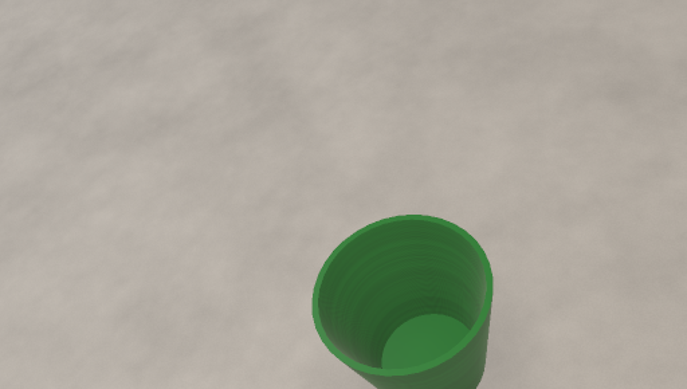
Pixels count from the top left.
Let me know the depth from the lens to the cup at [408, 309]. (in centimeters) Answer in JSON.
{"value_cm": 37.4}

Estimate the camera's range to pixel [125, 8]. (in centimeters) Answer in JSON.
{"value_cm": 67.1}

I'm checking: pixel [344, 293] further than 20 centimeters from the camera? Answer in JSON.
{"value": true}

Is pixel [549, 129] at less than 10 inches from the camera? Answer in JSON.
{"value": false}

